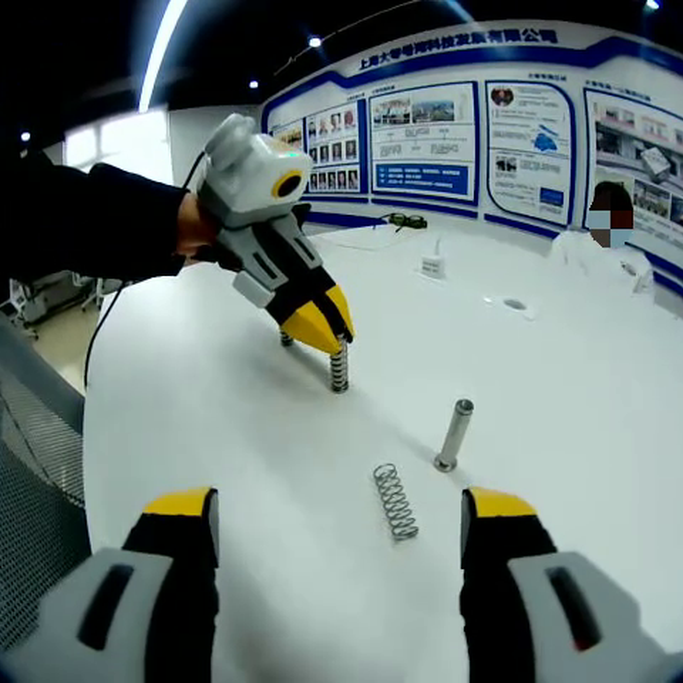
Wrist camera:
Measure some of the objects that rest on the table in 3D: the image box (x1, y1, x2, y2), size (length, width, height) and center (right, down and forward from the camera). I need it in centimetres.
- metal pin: [434, 398, 474, 472], [1.2, 1.0, 5.8], [7.2, 6.3, 17.5] cm

